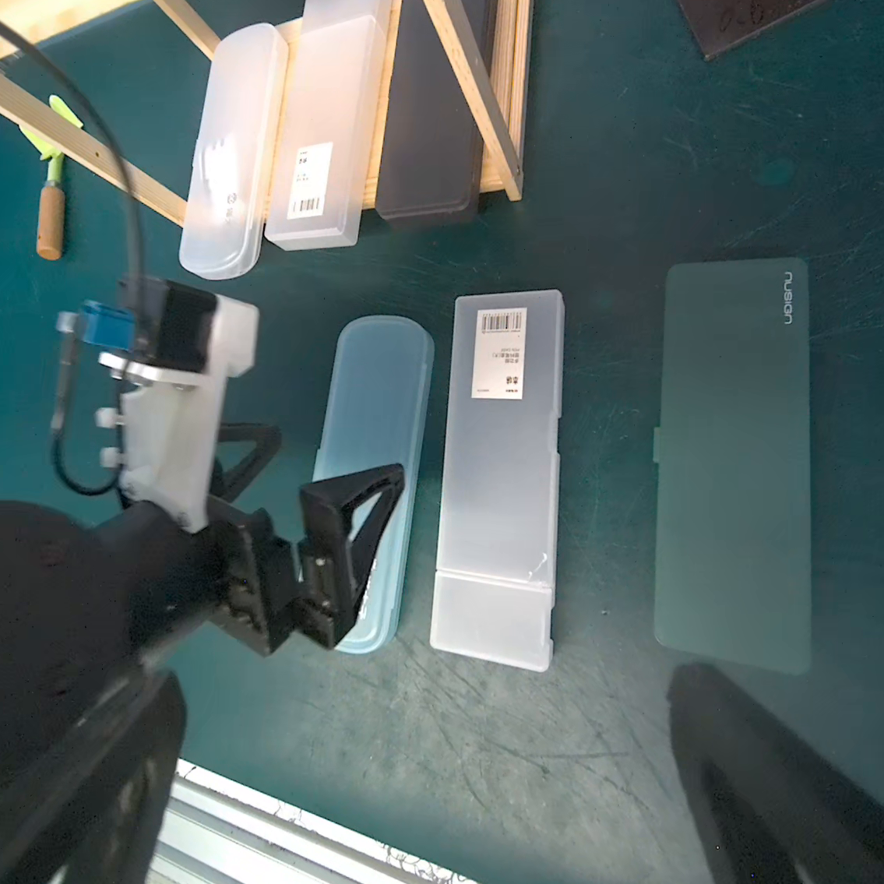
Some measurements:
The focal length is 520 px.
- To put the frosted barcode case near (x=500, y=484) at the black case near (x=432, y=139), which way in the frame must it move? Answer with up or down.
= up
- Centring the dark green case near (x=734, y=425) horizontally in the frame: does it need to travel right or left?
= left
- I need the black case near (x=432, y=139) at the dark green case near (x=734, y=425). Do I move it left or right in the picture?
= right
- Given the location of the frosted barcode case near (x=500, y=484), what camera-frame translation (left/right, up/down, forward/back) would bring the dark green case near (x=734, y=425) to it? Measure in inches.
= left 4.7, then down 1.4, then forward 1.6
